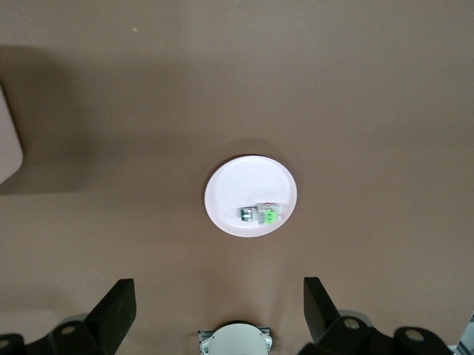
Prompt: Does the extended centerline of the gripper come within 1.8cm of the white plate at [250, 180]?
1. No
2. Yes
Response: 1.

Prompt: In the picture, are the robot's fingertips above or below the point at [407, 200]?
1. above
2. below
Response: 2.

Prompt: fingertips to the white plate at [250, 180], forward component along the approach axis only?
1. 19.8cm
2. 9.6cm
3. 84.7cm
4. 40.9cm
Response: 4.

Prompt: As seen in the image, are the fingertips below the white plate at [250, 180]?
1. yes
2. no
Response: 1.

